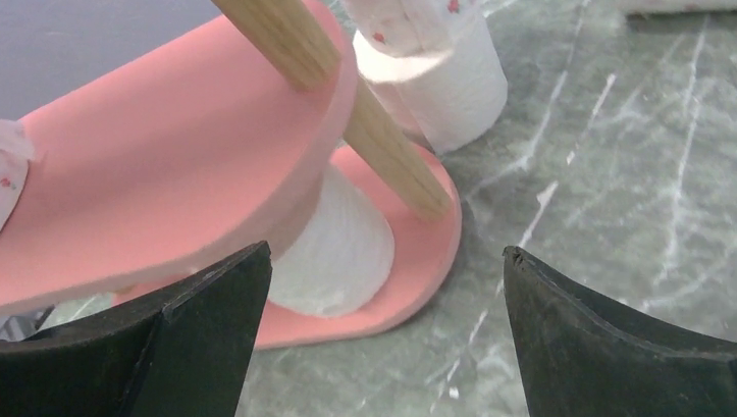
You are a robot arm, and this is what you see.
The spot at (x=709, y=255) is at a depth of 26.7cm.
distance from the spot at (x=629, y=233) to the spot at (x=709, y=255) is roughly 4.8cm
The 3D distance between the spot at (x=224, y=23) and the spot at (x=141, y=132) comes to 8.8cm.
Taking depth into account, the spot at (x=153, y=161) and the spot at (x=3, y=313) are 12.9cm apart.
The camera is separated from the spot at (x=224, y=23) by 29.4cm.
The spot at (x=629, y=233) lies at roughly 29.6cm from the camera.
